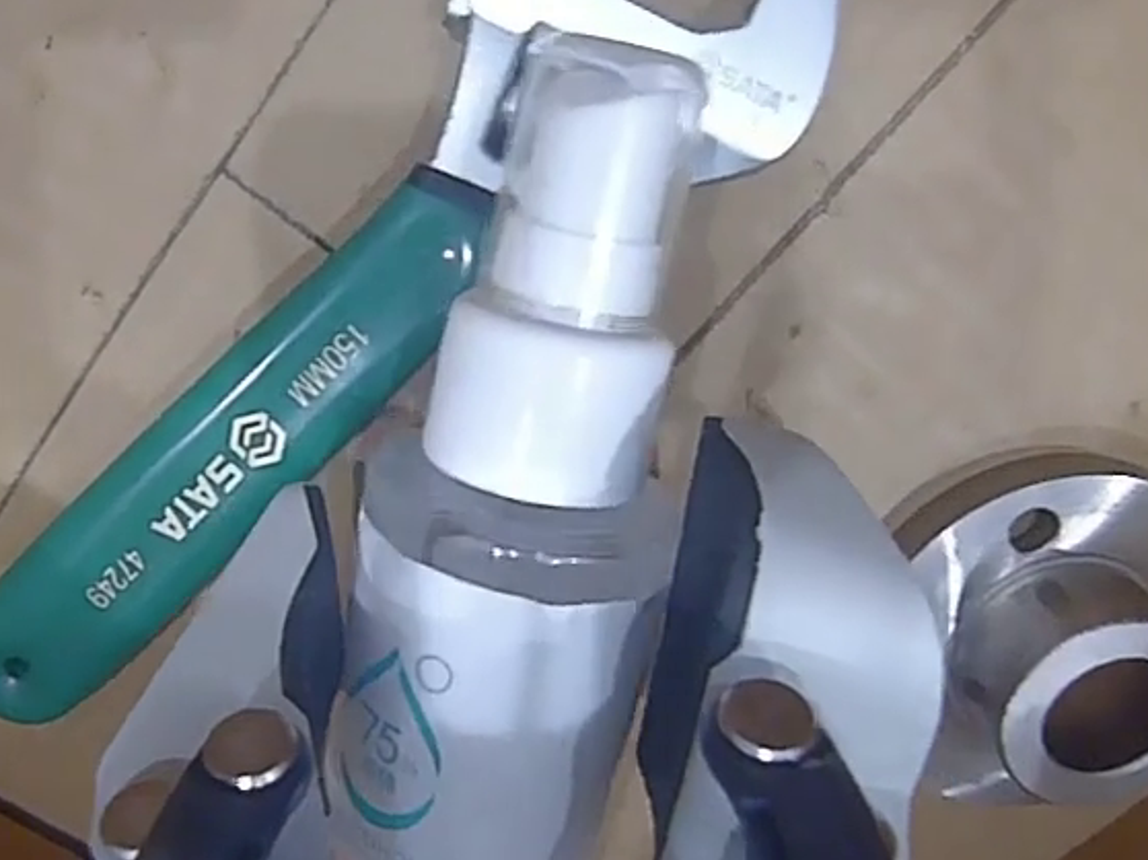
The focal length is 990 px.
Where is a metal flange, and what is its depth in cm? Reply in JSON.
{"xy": [1089, 595], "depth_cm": 12.7}
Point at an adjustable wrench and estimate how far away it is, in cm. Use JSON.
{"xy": [338, 346], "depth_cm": 12.5}
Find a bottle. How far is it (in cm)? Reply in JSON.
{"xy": [476, 784], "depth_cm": 10.9}
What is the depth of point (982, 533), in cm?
13.1
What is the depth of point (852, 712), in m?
0.094
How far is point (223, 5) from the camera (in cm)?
11.3
